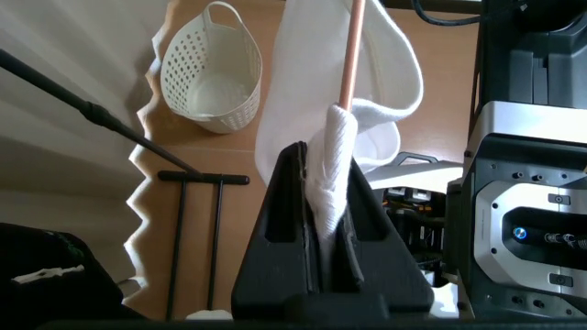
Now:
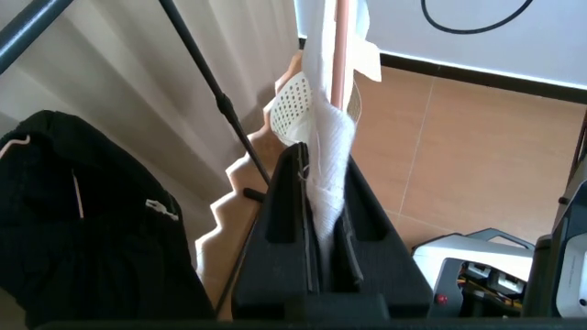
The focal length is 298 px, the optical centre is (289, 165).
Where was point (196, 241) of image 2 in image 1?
[125, 244]
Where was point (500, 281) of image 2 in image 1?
[414, 195]
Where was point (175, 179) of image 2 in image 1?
[69, 194]
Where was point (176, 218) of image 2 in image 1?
[87, 266]
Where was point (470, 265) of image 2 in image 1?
[390, 189]
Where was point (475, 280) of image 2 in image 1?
[394, 198]
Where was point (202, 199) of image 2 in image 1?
[113, 199]
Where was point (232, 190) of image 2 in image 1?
[144, 177]
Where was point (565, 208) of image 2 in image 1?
[470, 162]
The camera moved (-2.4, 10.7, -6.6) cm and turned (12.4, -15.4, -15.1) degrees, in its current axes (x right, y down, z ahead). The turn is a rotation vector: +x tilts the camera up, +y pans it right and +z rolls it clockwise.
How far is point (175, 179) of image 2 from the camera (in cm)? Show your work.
Match in image 1: (69, 194)
Lens distortion: small
With the camera's turn undone = (69, 194) rotated by (-12.4, 15.4, 15.1) degrees = (163, 209)
Disparity in y = 209 − 179 = 30 px
Pixels from centre = 209 − 165 = 44 px
Depth = (focal length × move down − pixels from centre × move ahead) / disparity = (298 × 10.7 − 44 × (-6.6)) / 30 = (3188.6 − (-290.4)) / 30 = 3479 / 30 = 116.0 cm
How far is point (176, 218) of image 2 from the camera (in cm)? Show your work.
Match in image 1: (87, 266)
Lens distortion: small
With the camera's turn undone = (87, 266) rotated by (-12.4, 15.4, 15.1) degrees = (152, 278)
Disparity in y = 278 − 218 = 60 px
Pixels from centre = 278 − 165 = 113 px
Depth = (focal length × move down − pixels from centre × move ahead) / disparity = (298 × 10.7 − 113 × (-6.6)) / 60 = (3188.6 − (-745.8)) / 60 = 3934.4 / 60 = 65.6 cm
